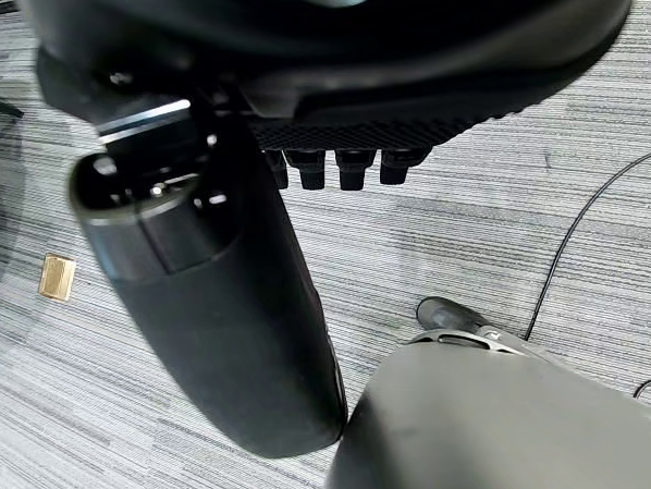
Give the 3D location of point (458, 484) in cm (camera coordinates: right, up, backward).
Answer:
(3.2, -5.8, -7.7)

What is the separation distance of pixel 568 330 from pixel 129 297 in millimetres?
637

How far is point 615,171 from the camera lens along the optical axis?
1.673ft

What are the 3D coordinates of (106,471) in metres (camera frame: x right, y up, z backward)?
(-0.521, -0.538, -0.771)

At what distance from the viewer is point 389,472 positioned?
0.270 ft

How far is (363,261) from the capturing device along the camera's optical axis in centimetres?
61.8

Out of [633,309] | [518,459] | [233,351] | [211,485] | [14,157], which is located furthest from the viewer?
[14,157]

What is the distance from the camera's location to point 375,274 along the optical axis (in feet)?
2.000

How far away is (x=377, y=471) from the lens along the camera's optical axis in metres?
0.084

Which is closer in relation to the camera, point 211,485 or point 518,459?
point 518,459

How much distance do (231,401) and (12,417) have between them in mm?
1268

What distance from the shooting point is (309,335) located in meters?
0.078

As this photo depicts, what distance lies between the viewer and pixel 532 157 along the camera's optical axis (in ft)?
1.787

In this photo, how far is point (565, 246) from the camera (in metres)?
0.520

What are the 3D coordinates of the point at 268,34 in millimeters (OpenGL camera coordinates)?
(-9, 32, -51)

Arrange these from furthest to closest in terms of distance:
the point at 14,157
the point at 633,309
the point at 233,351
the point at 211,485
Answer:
the point at 14,157 > the point at 211,485 > the point at 633,309 > the point at 233,351

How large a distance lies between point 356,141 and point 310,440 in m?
0.084

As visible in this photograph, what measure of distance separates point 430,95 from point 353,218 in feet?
1.864

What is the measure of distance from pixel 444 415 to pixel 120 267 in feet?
0.330

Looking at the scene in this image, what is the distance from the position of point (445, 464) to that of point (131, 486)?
3.126ft

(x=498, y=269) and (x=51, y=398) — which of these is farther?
(x=51, y=398)

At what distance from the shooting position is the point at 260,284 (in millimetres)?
64

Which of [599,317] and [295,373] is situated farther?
[599,317]
